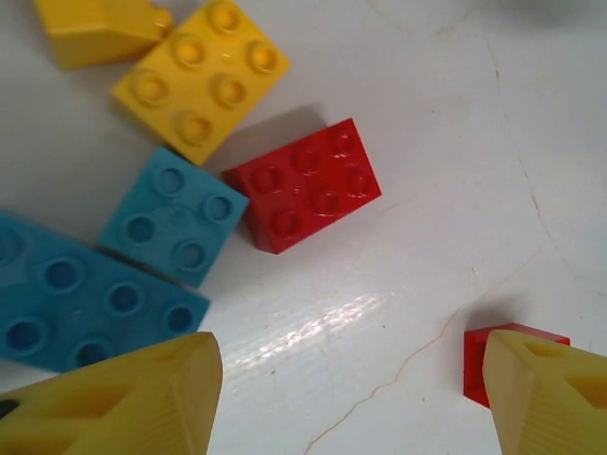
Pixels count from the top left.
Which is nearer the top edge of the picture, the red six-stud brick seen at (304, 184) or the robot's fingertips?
the red six-stud brick seen at (304, 184)
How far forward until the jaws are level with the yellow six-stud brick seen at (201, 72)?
6.2 centimeters
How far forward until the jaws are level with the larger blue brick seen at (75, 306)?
1.7 centimeters
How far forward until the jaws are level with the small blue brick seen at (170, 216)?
3.8 centimeters
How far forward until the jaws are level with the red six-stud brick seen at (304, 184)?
6.3 centimeters
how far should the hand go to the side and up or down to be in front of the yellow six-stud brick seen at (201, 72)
4.6 centimeters to the left; 5.0 centimeters up
